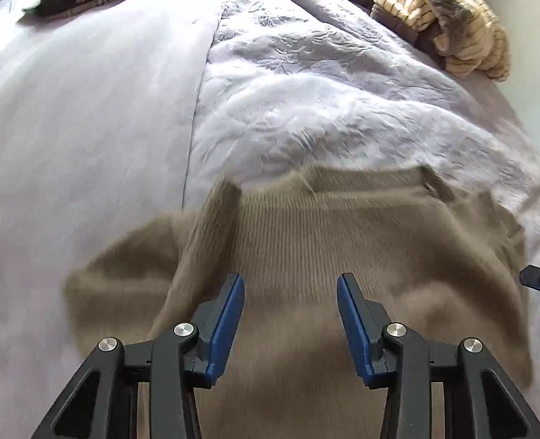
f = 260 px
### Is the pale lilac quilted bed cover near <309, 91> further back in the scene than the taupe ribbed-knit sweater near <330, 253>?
Yes

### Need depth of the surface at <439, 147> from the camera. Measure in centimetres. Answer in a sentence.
Relative to the camera, the surface at <439, 147> sits at a depth of 27.5 centimetres.

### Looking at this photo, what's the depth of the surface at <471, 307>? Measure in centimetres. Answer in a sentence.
Relative to the camera, the surface at <471, 307> sits at a depth of 21.8 centimetres.

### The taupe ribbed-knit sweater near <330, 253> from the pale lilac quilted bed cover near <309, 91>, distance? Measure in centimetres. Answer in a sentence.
The distance of the taupe ribbed-knit sweater near <330, 253> from the pale lilac quilted bed cover near <309, 91> is about 18.9 centimetres.

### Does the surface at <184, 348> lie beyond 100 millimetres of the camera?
No

